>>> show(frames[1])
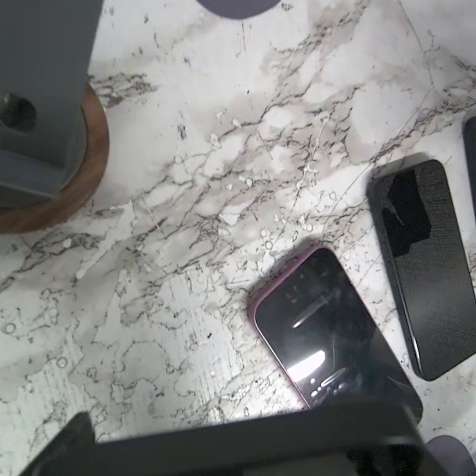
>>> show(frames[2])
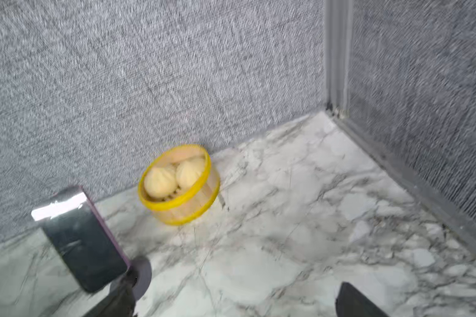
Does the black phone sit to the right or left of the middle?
left

